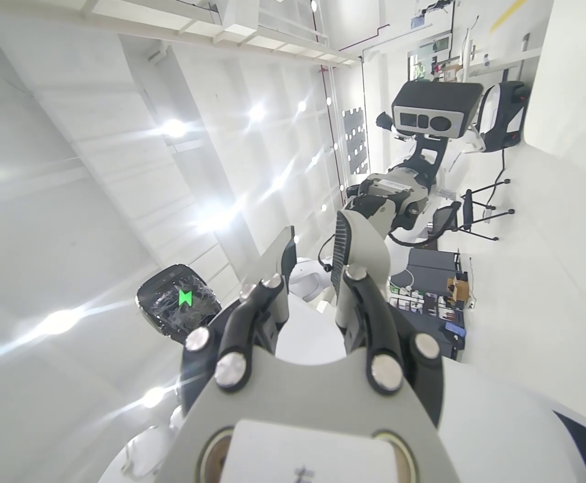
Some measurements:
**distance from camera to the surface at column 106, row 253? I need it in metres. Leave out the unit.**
3.26

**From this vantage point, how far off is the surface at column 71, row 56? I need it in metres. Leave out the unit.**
2.97

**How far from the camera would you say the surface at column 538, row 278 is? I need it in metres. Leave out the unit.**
1.77

